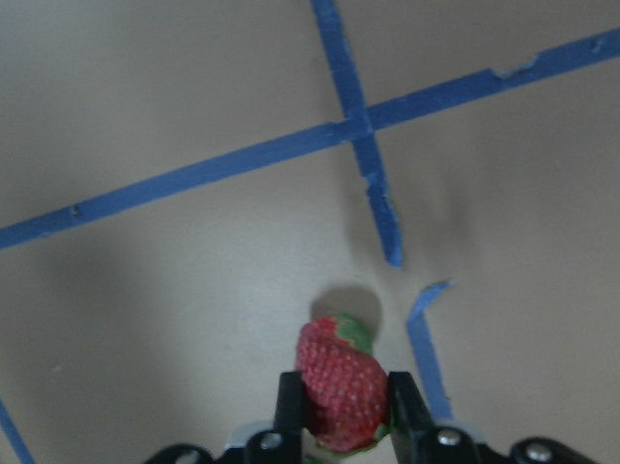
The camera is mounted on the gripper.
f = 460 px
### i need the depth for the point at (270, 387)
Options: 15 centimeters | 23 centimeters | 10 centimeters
23 centimeters

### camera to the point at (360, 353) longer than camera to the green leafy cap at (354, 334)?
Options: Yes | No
No

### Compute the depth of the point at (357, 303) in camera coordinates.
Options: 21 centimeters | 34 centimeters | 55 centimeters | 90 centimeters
21 centimeters

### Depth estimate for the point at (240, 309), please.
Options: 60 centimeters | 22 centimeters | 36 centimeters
22 centimeters

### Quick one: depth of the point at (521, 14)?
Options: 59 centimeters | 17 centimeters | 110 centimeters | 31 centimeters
17 centimeters

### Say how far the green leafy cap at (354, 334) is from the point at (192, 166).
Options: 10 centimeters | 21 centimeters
10 centimeters

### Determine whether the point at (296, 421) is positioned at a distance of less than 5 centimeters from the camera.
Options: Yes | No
No

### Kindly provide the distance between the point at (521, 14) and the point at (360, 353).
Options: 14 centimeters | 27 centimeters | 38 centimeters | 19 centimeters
14 centimeters

